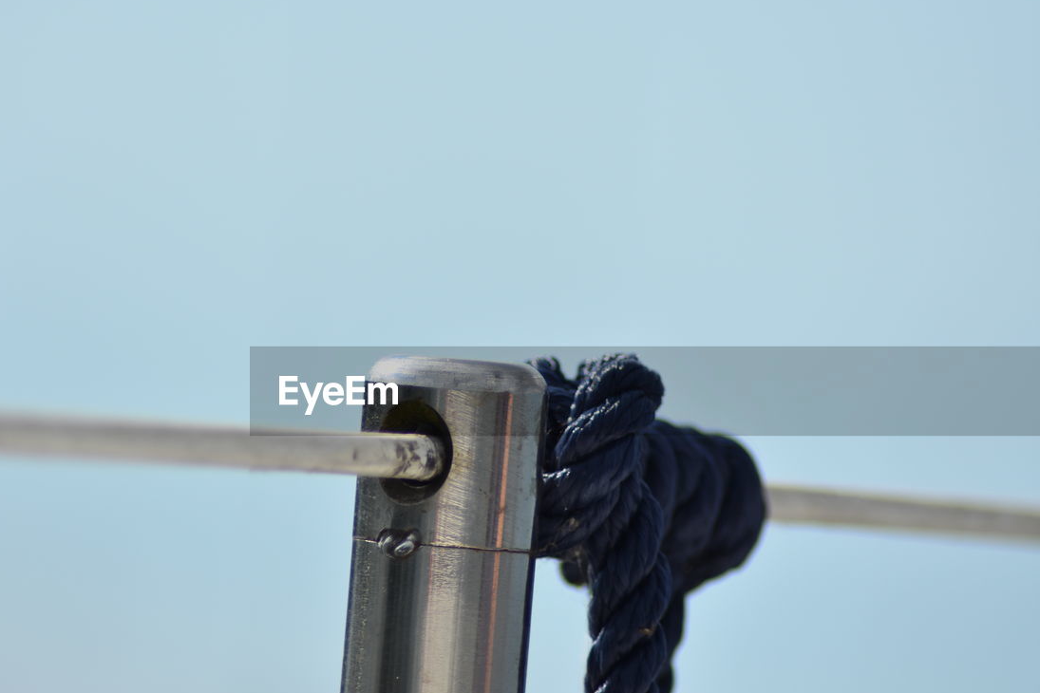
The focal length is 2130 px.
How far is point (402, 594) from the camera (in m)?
0.300
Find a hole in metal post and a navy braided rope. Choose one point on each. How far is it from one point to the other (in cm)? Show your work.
Hole in metal post: pixel (424, 427), depth ≈ 30.5 cm
Navy braided rope: pixel (634, 544), depth ≈ 32.3 cm
Difference in the image plane ≈ 3.7 cm
Depth difference = 32.3 - 30.5 = 1.8 cm
Total distance = √(difference in the image plane² + depth difference²) = √(3.7² + 1.8²) = 4.1 cm
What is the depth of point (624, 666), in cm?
32.6
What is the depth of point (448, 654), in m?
0.299
